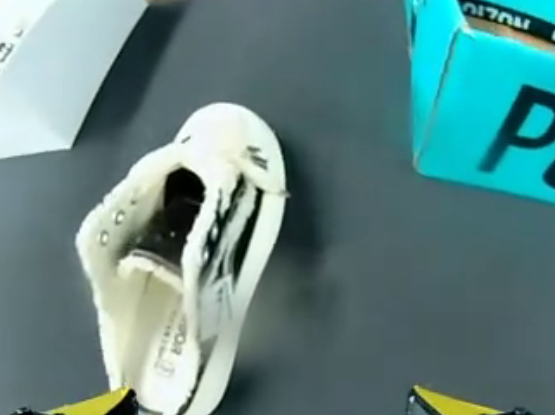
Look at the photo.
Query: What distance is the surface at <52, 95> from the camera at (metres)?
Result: 0.344 m
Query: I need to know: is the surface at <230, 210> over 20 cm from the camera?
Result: Yes
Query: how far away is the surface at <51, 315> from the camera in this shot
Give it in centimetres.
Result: 29.5 cm
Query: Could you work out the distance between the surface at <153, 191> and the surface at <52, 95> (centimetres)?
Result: 22.3 cm
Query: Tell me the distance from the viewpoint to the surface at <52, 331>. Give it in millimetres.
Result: 287 mm
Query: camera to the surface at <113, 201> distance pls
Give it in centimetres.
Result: 22.1 cm
